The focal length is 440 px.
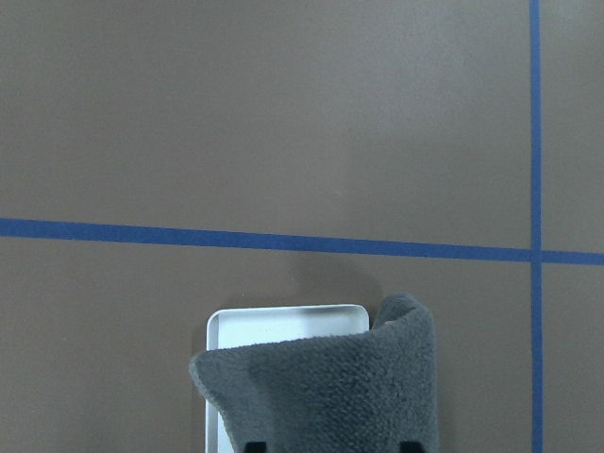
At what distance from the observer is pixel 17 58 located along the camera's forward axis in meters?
0.252

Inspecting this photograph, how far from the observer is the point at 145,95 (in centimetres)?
27.1

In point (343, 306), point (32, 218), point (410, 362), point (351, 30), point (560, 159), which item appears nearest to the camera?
point (410, 362)

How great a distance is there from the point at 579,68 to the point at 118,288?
16.05 inches

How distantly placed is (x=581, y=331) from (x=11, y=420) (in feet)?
1.333

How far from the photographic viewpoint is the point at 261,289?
0.930 feet

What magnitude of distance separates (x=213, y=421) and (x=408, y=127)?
0.239m

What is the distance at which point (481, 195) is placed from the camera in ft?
1.111

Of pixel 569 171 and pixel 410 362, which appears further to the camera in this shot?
pixel 569 171

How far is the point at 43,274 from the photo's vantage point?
24.8 centimetres

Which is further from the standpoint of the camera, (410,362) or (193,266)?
(193,266)

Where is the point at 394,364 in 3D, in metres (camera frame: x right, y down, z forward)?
(0.033, 0.050, 0.160)

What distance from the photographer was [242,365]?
167 mm

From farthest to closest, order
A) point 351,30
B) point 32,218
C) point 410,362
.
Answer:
1. point 351,30
2. point 32,218
3. point 410,362

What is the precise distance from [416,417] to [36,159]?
0.240 meters

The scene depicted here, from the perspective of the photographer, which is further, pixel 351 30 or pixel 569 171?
pixel 569 171

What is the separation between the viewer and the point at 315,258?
0.296 meters

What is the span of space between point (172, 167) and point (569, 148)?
32.1 centimetres

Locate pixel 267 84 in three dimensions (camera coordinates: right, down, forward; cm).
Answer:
(-2.3, -9.7, 29.5)

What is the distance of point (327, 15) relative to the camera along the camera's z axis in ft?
1.022

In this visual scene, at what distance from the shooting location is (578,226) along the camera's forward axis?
0.365m

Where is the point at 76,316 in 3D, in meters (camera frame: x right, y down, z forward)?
(-0.129, 0.050, 0.251)

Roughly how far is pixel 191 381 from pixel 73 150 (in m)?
0.155
